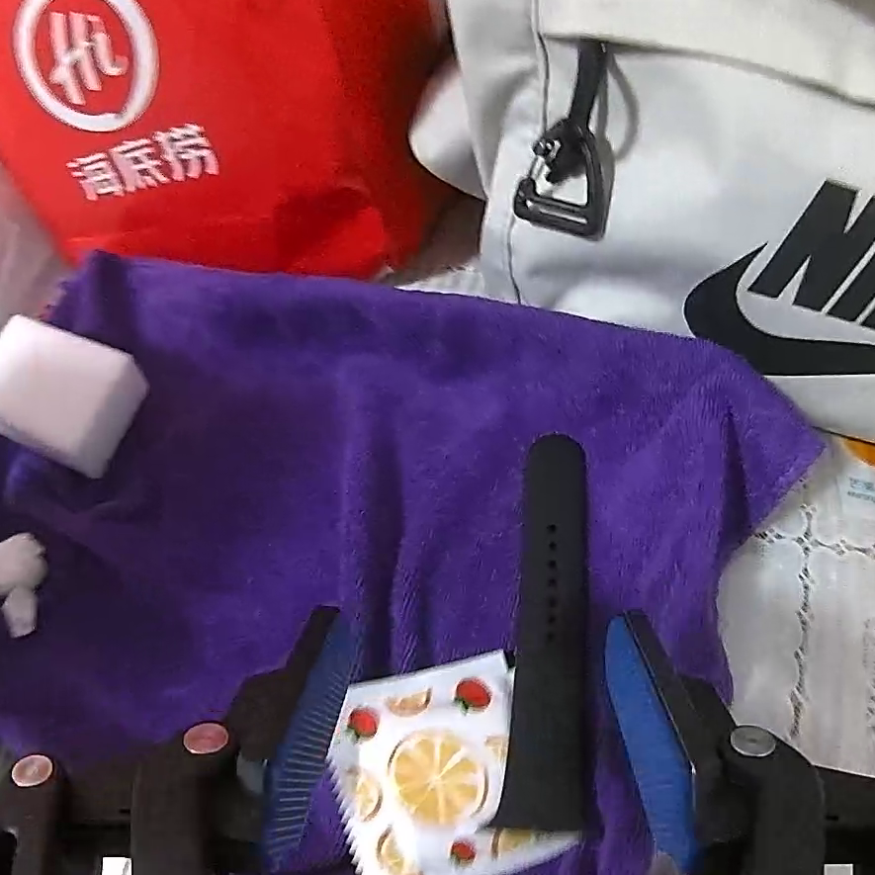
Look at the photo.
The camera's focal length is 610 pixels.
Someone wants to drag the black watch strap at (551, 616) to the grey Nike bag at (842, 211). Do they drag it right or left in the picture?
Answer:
Right.
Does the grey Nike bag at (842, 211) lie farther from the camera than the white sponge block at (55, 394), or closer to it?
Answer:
Closer.
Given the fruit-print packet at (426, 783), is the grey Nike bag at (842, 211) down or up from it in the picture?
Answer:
Up.
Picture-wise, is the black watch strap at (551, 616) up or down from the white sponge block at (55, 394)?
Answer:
Down.
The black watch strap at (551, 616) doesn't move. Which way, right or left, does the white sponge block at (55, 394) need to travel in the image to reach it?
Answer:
Right.
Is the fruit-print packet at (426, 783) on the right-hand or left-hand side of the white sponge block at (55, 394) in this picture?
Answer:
Right.
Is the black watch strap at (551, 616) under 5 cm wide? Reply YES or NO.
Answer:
YES.
